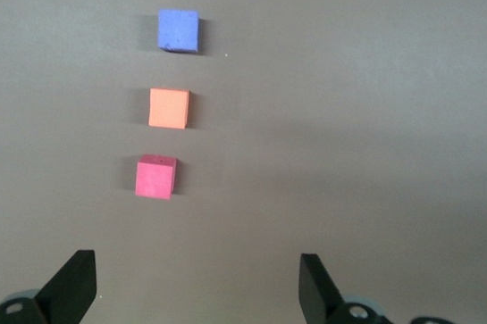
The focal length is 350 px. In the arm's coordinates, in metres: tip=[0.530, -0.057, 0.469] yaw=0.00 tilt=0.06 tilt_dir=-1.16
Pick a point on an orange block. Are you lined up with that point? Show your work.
Orange block: pixel (168, 103)
Spot straight below the gripper: (207, 138)
Gap right in the image ~ -0.061 m
Gap up in the image ~ 0.068 m
Image right, in the arm's axes = (cos(yaw), sin(yaw)) = (cos(0.00), sin(0.00)) = (1.000, 0.000)
Image up, in the arm's axes = (-sin(yaw), cos(yaw)) = (0.000, 1.000)
Move = gap right * image right + gap up * image up = -0.061 * (1.000, 0.000) + 0.068 * (0.000, 1.000) = (-0.061, 0.068) m
Target = tip + move = (0.530, -0.057) + (-0.061, 0.068) = (0.469, 0.011) m
Distance to move = sqrt((-0.061)**2 + 0.068**2) = 0.091 m
Lined up (within 0.02 m)? 0.091 >= 0.02, so no
